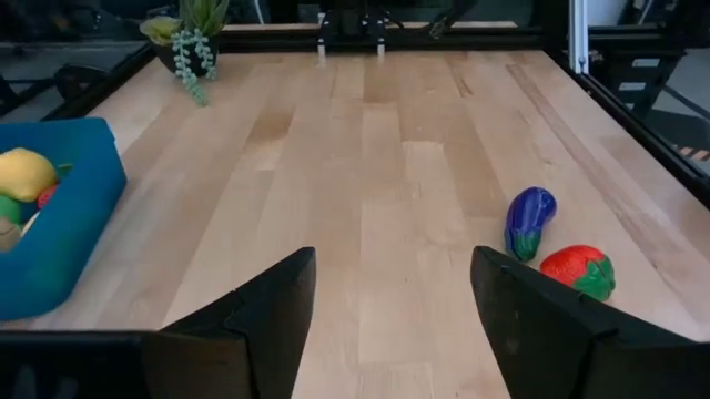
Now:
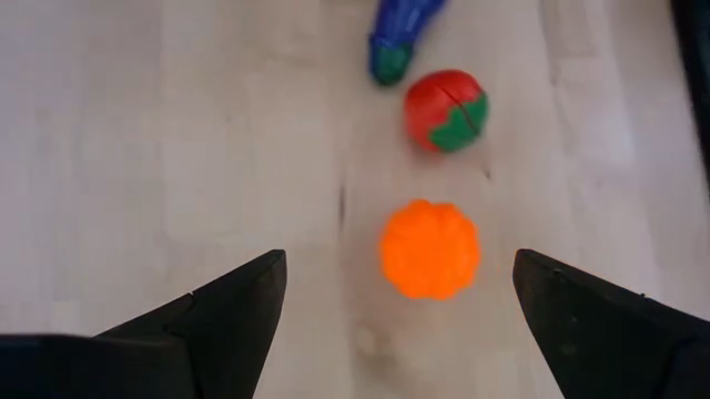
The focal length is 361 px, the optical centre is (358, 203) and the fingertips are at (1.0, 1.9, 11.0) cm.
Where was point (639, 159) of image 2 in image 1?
out of view
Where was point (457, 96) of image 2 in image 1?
[589, 256]
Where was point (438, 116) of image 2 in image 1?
[577, 271]
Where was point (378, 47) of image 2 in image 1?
[515, 235]
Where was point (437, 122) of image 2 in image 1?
[577, 274]
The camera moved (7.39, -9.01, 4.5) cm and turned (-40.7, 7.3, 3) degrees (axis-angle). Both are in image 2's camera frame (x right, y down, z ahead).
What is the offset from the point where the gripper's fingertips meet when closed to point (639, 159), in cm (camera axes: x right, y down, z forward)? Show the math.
Same point in image 1: out of view, so can't triangulate
Depth by eye ≈ 22.3 cm
Right of the camera ≈ 17.7 cm
Down from the camera ≈ -2.8 cm
From the fingertips = (right, down, depth) - fingertips = (17.7, -2.8, 22.3) - (1.0, 1.9, 11.0) = (16.7, -4.7, 11.3) cm
Between the fingers? no
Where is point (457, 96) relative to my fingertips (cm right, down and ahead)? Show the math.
Same point in image 1: (589, 256)
Lens distortion: small
Without the rotation = (589, 256) rotated by (40.7, -7.3, -3) degrees = (557, -33)
Shift in y = -33 - 96 = -129 px
Pixels from centre = -33 - 203 = -236 px
Depth = (focal length × move down - pixels from centre × move ahead) / shift = (361 × (-9.01) - (-236) × 4.5) / (-129) = (-3252.61 - (-1062)) / (-129) = -2190.61 / (-129) = 17.0 cm
Right of the camera = (x - centre x) × depth / focal length = (457 - 358) × 17.0 / 361 = 4.7 cm
Down from the camera = (y - centre y) × depth / focal length = (96 - 203) × 17.0 / 361 = -5.0 cm
From the fingertips = (right, down, depth) - fingertips = (4.7, -5.0, 17.0) - (1.0, 1.9, 11.0) = (3.7, -6.9, 6.0) cm
Between the fingers? no
